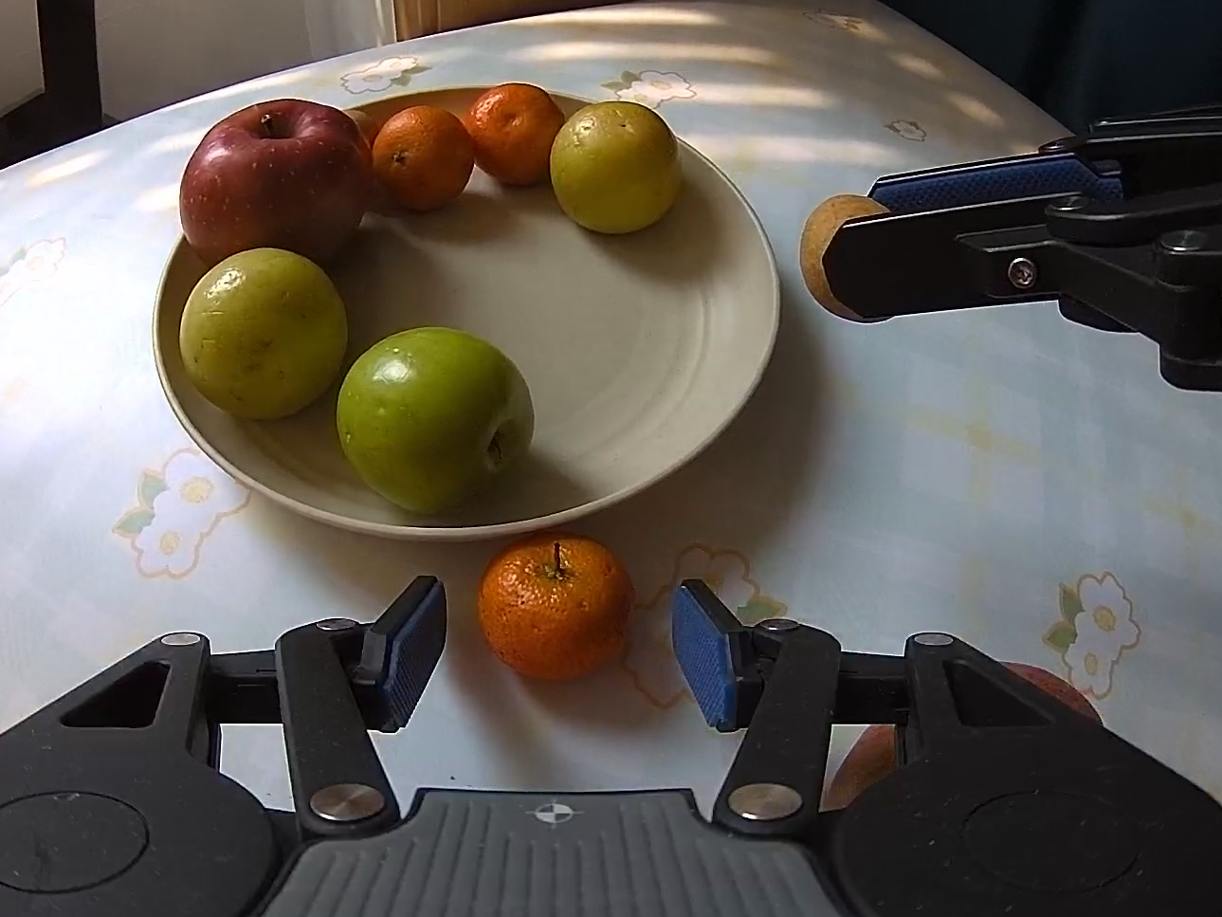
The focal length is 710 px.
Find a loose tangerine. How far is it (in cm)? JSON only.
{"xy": [556, 607], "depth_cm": 15.1}
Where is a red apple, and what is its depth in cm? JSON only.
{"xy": [276, 178], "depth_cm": 18.3}
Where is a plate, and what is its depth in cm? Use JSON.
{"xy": [665, 316], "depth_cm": 22.9}
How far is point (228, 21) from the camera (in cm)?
80.0
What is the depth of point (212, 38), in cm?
80.6
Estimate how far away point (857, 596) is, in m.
0.18
